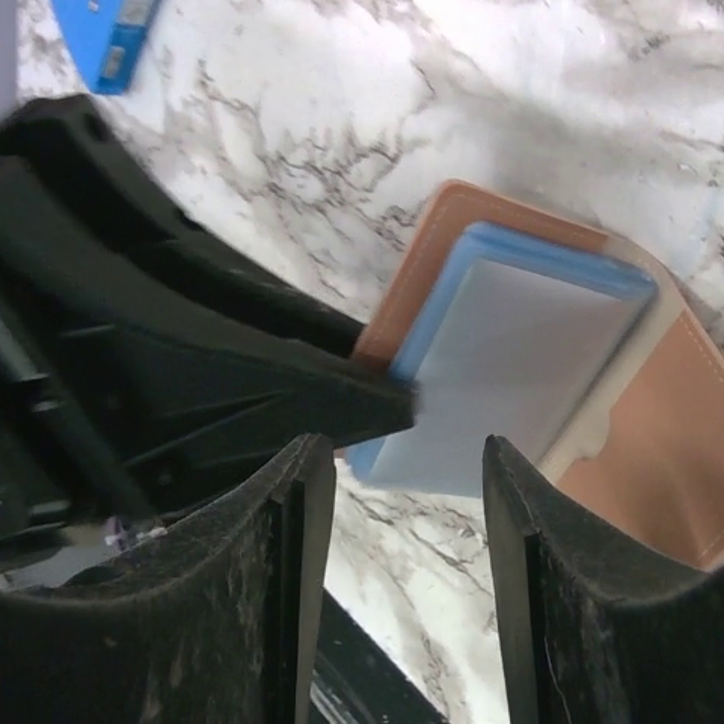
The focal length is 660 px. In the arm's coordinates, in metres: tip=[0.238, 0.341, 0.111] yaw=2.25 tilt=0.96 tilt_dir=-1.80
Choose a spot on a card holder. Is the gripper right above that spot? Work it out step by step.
Card holder: pixel (667, 456)
Going straight down, the gripper lands at: (569, 394)
Error right in the picture ≈ 0.035 m
Error up in the picture ≈ -0.010 m
Picture right, in the arm's axes = (cos(yaw), sin(yaw)) = (cos(2.25), sin(2.25)) = (-0.628, 0.778)
Picture up, in the arm's axes = (-sin(yaw), cos(yaw)) = (-0.778, -0.628)
Move = error right × picture right + error up × picture up = 0.035 × (-0.628, 0.778) + (-0.010) × (-0.778, -0.628) = (-0.014, 0.034) m
Goal = tip + move = (0.238, 0.341) + (-0.014, 0.034) = (0.224, 0.375) m
Length of the move = √((-0.014)² + 0.034²) = 0.037 m
Lined up (within 0.02 m)? 0.037 ≥ 0.02, so no
